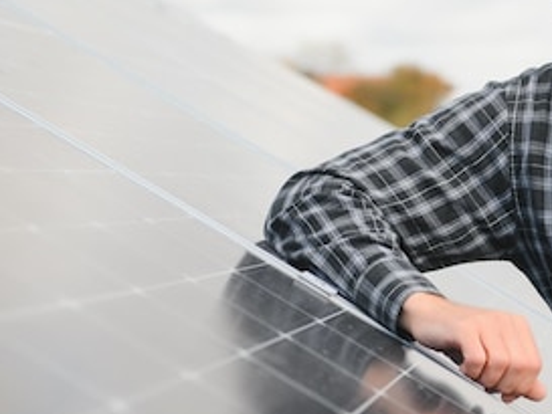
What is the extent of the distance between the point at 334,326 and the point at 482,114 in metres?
0.92

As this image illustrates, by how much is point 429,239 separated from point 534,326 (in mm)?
874

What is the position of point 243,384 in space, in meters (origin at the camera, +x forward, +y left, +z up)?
(1.76, 0.04, -0.25)

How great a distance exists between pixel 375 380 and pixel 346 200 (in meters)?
0.77

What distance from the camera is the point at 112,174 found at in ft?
8.60

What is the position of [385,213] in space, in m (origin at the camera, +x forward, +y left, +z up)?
(2.96, -0.26, -0.01)

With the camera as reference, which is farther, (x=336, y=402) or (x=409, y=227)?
(x=409, y=227)

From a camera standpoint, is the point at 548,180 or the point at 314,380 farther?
the point at 548,180

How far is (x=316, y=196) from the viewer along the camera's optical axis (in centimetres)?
289

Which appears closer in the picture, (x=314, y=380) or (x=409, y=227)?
(x=314, y=380)

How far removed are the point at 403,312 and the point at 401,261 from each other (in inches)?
6.5

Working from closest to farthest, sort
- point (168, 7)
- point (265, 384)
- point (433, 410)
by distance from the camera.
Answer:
1. point (265, 384)
2. point (433, 410)
3. point (168, 7)

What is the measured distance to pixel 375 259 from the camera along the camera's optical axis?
8.97 ft

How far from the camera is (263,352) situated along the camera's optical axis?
1.95m

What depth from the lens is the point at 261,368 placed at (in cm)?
186

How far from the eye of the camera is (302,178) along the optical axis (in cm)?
297

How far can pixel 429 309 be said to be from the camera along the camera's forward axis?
101 inches

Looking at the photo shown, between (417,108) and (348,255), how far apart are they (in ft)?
112

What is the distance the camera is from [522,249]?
10.4 feet

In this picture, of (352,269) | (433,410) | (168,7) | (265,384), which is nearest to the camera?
(265,384)

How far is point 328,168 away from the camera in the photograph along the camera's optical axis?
297 centimetres

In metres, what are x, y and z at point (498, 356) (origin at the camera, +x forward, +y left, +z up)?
(2.45, -0.44, -0.30)

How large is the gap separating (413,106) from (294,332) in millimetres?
35239
